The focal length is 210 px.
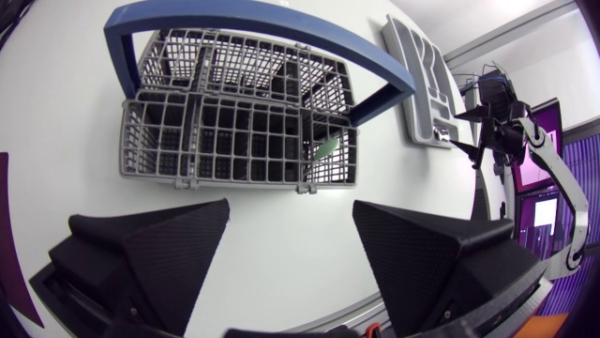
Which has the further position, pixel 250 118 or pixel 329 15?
pixel 329 15

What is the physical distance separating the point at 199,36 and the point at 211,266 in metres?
0.273

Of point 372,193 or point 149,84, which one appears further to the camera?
point 372,193

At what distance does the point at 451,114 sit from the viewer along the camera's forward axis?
0.526 metres

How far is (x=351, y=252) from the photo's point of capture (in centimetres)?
32.5

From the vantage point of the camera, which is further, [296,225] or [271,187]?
[296,225]

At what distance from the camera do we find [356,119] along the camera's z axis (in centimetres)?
20.4

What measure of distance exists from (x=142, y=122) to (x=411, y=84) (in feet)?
0.672

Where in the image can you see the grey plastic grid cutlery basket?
[234,141]

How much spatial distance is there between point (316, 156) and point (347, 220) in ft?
0.654

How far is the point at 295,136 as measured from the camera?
0.186m

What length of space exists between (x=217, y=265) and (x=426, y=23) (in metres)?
1.189

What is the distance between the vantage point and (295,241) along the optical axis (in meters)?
0.292

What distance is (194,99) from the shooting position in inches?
6.34

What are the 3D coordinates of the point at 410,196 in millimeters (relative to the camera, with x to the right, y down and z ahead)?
(261, 96, 408)

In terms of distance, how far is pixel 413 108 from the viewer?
407mm

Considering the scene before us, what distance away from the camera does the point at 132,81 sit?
11.9 centimetres

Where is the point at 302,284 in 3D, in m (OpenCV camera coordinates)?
(0.017, 0.202, 0.282)
